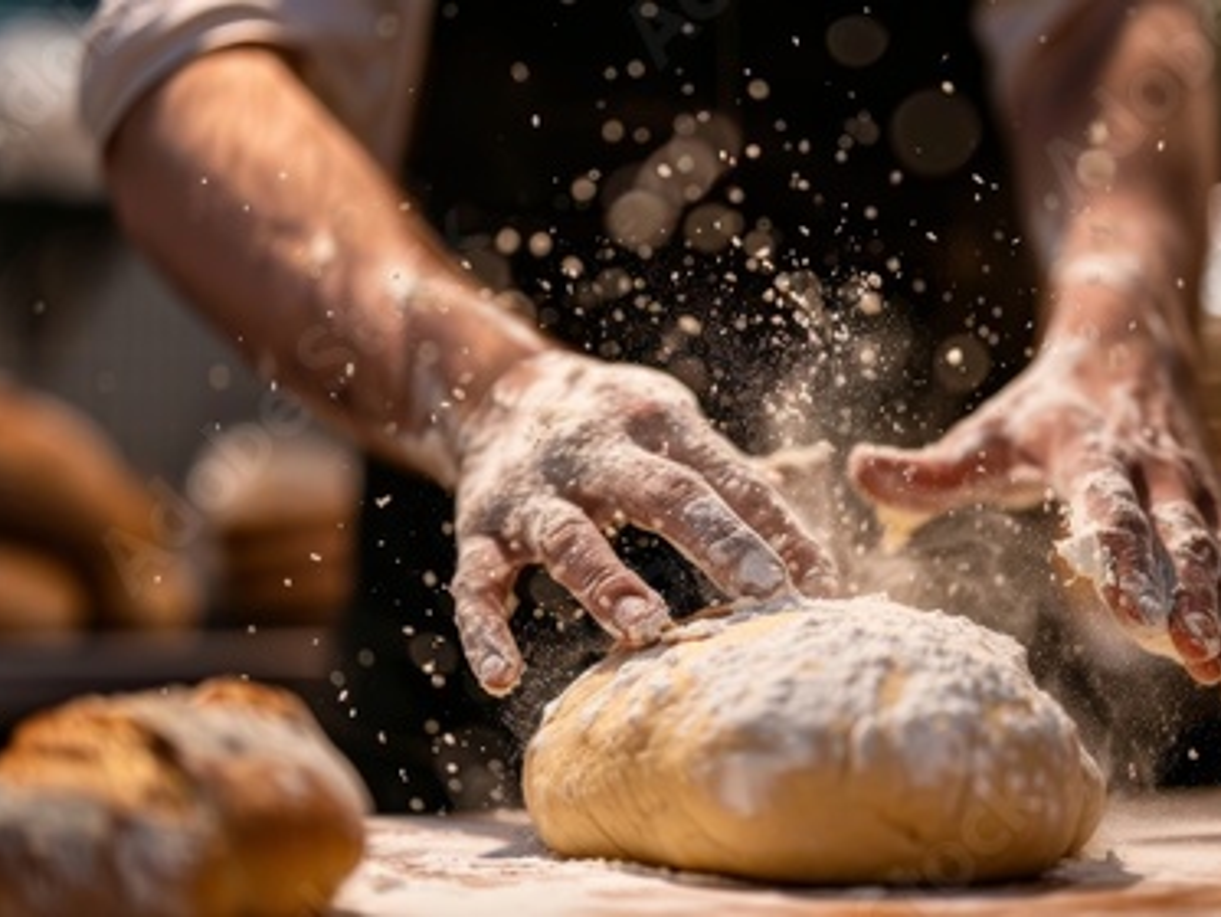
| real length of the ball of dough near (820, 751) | 0.23m |
